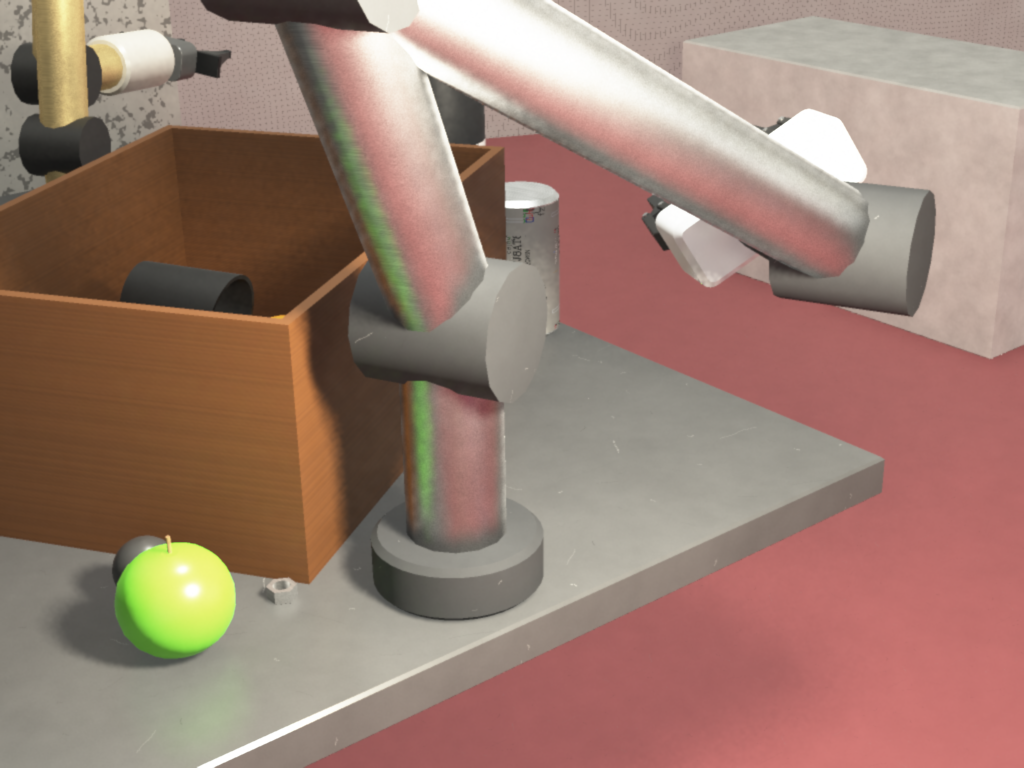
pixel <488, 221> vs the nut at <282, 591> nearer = The nut at <282, 591>.
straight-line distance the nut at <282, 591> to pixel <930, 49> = 2.621m.
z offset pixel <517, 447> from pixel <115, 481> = 0.155m.
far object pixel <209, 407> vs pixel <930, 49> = Pixel <930, 49>.
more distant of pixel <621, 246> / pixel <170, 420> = Pixel <621, 246>.
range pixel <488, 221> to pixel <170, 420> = 0.367m.
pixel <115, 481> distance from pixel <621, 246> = 2.697m.
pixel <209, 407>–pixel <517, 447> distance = 0.272m.
